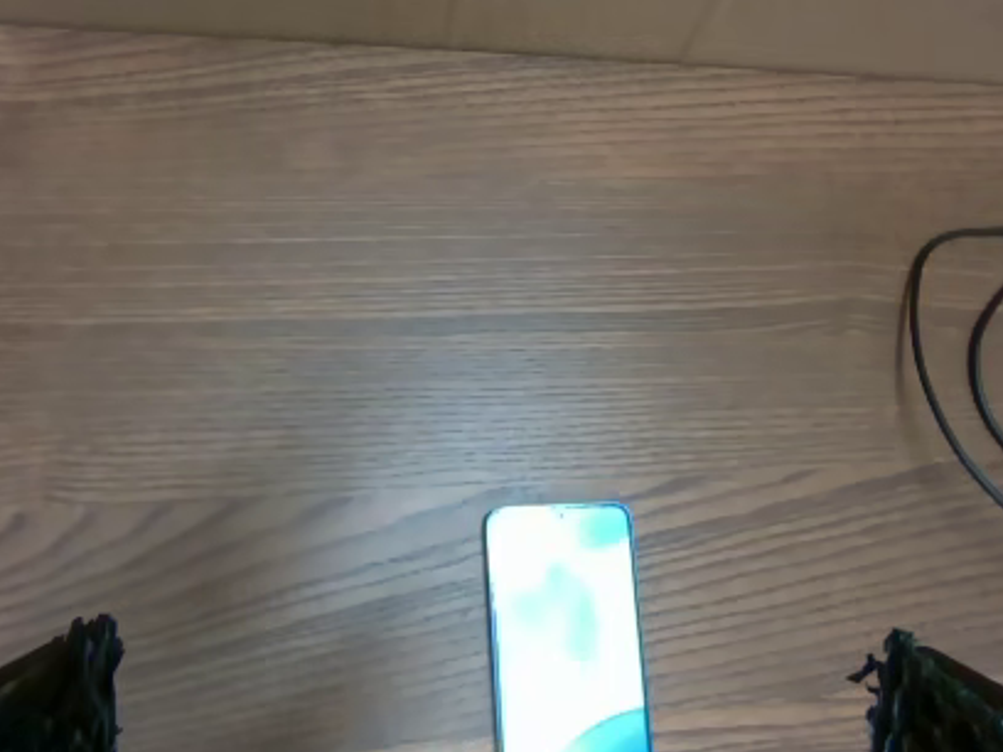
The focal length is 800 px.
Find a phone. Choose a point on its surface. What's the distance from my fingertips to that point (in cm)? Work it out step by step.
Where the fingertips would meet: at (495, 680), depth ~ 9.5 cm
Phone: at (576, 748), depth ~ 37.9 cm
Ahead = object depth - fingertip depth = 37.9 - 9.5 = 28.4 cm
Right of the fingertips ~ 3.5 cm
Down from the fingertips ~ 13.3 cm
Total distance = sqrt(ahead**2 + right**2 + down**2) = sqrt(28.4**2 + 3.5**2 + 13.3**2) = 31.6 cm
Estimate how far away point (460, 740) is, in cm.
37.8
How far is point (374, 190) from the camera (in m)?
0.431
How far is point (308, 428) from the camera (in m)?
0.396
